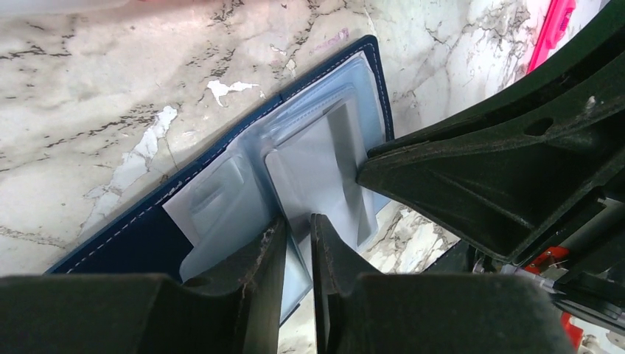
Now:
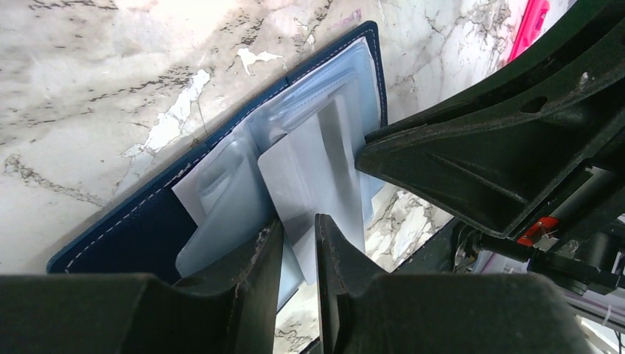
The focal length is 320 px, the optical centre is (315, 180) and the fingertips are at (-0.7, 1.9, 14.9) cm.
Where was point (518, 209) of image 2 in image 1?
[524, 234]
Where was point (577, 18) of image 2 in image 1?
[597, 32]
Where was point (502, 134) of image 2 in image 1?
[506, 155]
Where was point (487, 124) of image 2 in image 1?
[489, 145]
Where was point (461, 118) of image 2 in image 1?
[463, 137]
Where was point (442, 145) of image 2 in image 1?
[444, 164]
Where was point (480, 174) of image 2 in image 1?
[484, 195]
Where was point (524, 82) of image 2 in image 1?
[536, 99]
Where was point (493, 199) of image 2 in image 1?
[498, 221]
